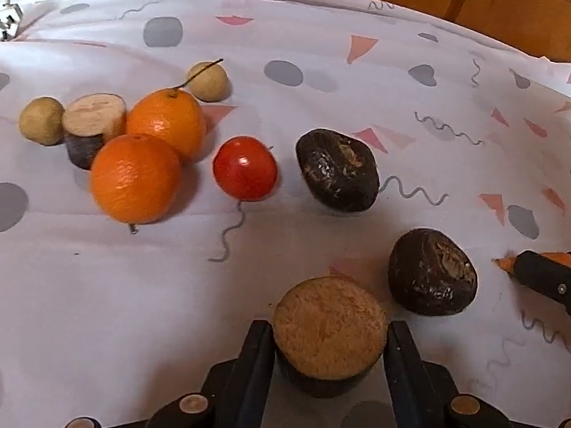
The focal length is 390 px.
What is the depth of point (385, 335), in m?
0.109
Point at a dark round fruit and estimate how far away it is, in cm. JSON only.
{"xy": [432, 277], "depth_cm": 15.7}
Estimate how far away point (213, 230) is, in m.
0.162
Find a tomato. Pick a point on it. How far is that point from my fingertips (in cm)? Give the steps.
Where the fingertips would meet: pixel (324, 329), depth ≈ 13.1 cm
Tomato: pixel (244, 170), depth ≈ 16.6 cm
Ahead = object depth − fingertip depth = 16.6 − 13.1 = 3.5 cm
Right of the fingertips ≈ -3.5 cm
Down from the fingertips ≈ -6.1 cm
Straight-line distance = √(ahead² + right² + down²) = √(3.5² + (-3.5)² + (-6.1)²) = 7.9 cm
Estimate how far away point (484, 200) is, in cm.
24.3
